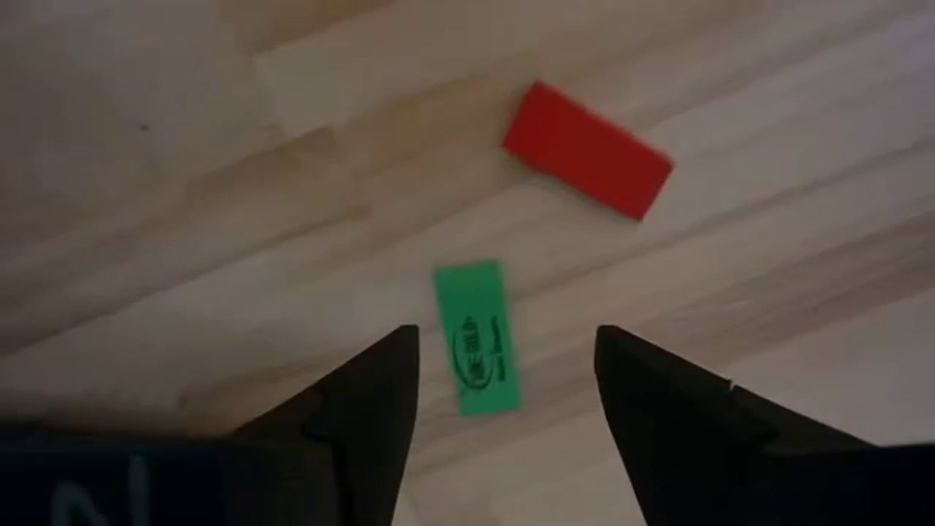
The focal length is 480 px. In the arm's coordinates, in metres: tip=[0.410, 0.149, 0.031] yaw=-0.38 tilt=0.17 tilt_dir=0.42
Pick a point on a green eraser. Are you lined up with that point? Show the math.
Green eraser: pixel (469, 285)
Spot straight below the gripper: (490, 303)
Offset right in the picture ≈ -0.007 m
Offset up in the picture ≈ 0.006 m
Picture right, in the arm's axes = (cos(yaw), sin(yaw)) = (cos(-0.38), sin(-0.38)) = (0.929, -0.371)
Picture up, in the arm's axes = (-sin(yaw), cos(yaw)) = (0.371, 0.929)
Move = offset right · picture right + offset up · picture up = -0.007 · (0.929, -0.371) + 0.006 · (0.371, 0.929) = (-0.004, 0.008) m
New position = tip + move = (0.410, 0.149) + (-0.004, 0.008) = (0.406, 0.157) m
Distance to move = √((-0.004)² + 0.008²) = 0.009 m
Lined up (within 0.02 m)? 0.009 < 0.02, so yes
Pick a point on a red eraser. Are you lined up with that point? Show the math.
Red eraser: pixel (573, 145)
Spot straight below the gripper: (490, 303)
Offset right in the picture ≈ 0.022 m
Offset up in the picture ≈ 0.047 m
Picture right, in the arm's axes = (cos(yaw), sin(yaw)) = (cos(-0.38), sin(-0.38)) = (0.929, -0.371)
Picture up, in the arm's axes = (-sin(yaw), cos(yaw)) = (0.371, 0.929)
Move = offset right · picture right + offset up · picture up = 0.022 · (0.929, -0.371) + 0.047 · (0.371, 0.929) = (0.038, 0.036) m
New position = tip + move = (0.410, 0.149) + (0.038, 0.036) = (0.448, 0.185) m
Distance to move = √(0.038² + 0.036²) = 0.052 m
Lined up (within 0.02 m)? 0.052 ≥ 0.02, so no
